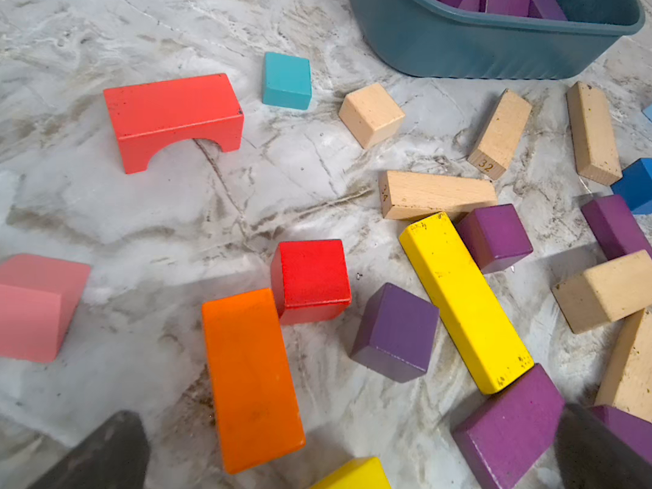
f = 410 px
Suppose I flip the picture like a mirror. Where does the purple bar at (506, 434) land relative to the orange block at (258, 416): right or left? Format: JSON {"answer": "left"}
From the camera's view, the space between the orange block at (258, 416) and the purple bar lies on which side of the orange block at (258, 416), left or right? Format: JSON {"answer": "right"}
